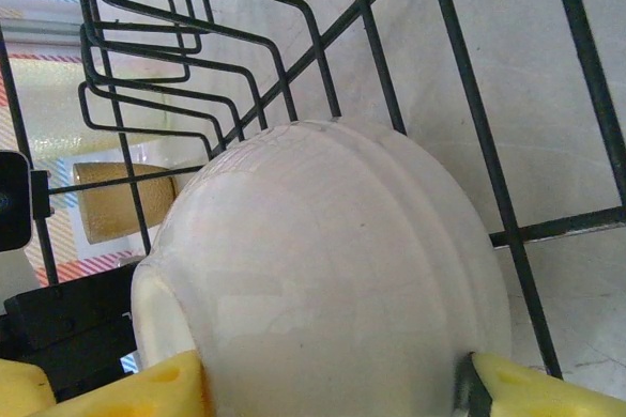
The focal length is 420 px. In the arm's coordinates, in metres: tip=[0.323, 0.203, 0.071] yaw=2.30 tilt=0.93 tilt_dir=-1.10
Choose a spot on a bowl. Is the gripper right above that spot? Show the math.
Bowl: pixel (327, 284)
Going straight down, the gripper lands at: (339, 380)
Gap right in the image ~ -0.001 m
Gap up in the image ~ 0.023 m
Image right, in the arm's axes = (cos(yaw), sin(yaw)) = (cos(2.30), sin(2.30)) = (-0.666, 0.746)
Image up, in the arm's axes = (-sin(yaw), cos(yaw)) = (-0.746, -0.666)
Move = gap right * image right + gap up * image up = -0.001 * (-0.666, 0.746) + 0.023 * (-0.746, -0.666) = (-0.016, -0.016) m
New position = tip + move = (0.323, 0.203) + (-0.016, -0.016) = (0.307, 0.187) m
Distance to move = sqrt((-0.016)**2 + (-0.016)**2) = 0.023 m
Lined up (within 0.02 m)? 0.023 >= 0.02, so no
